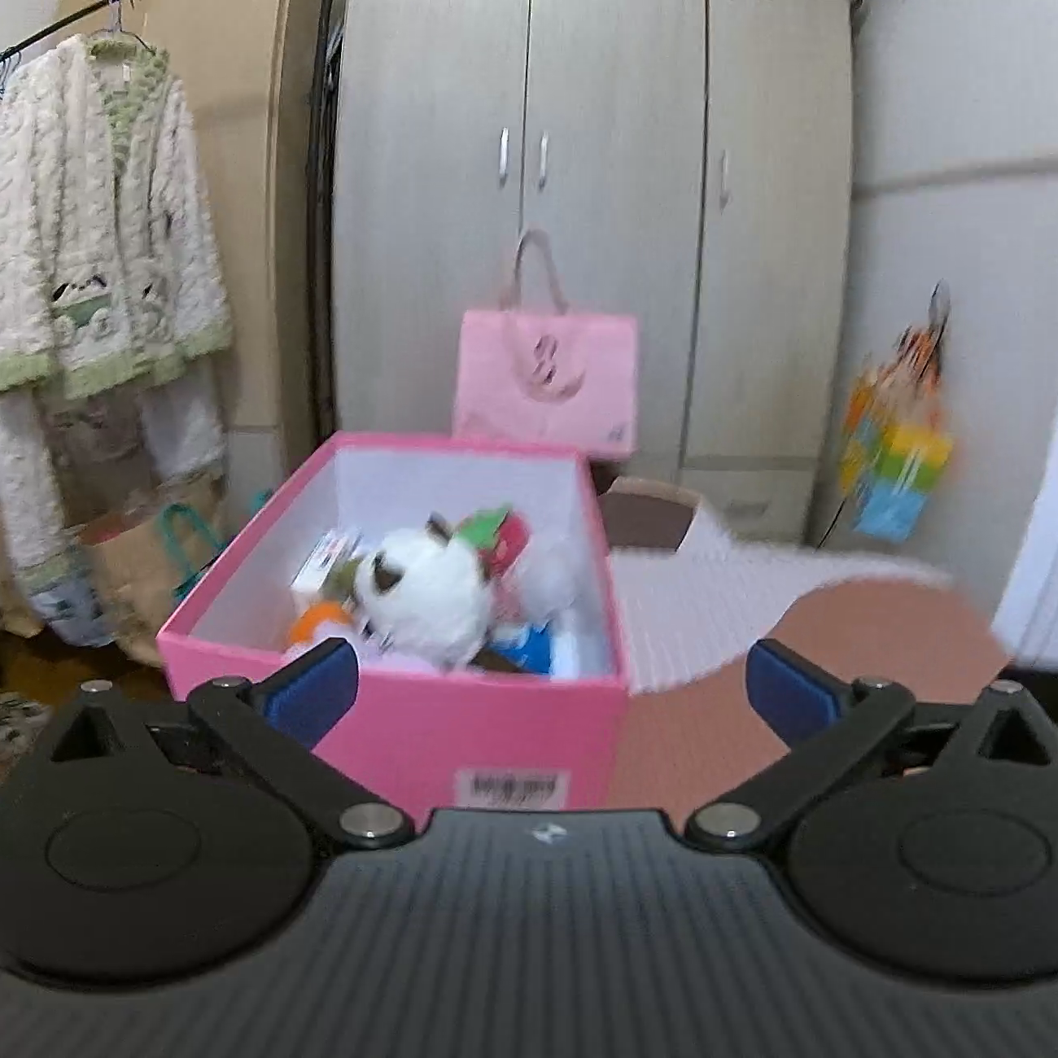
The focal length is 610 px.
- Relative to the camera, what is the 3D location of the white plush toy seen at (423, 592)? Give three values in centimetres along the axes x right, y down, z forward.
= (-6.3, 4.6, 31.1)
